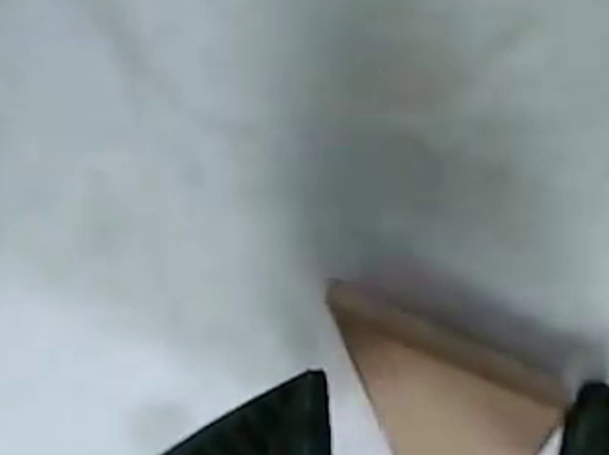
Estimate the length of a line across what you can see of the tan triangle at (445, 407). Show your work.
Physical size ≈ 2.6 cm
Edges: (386, 434), (532, 370)
Size in pixels = √((532 − 386)² + (434 − 370)²) = 159 px
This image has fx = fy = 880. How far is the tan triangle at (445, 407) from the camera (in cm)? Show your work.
Distance = focal length × physical size ÷ size in pixels = 880 × 2.6 ÷ 159 = 14.4 cm
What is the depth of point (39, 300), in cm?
14.6
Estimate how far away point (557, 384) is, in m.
0.13
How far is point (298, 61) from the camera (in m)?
0.12
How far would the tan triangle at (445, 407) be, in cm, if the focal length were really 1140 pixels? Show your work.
Distance = focal length × physical size ÷ size in pixels = 1140 × 2.6 ÷ 159 = 18.6 cm
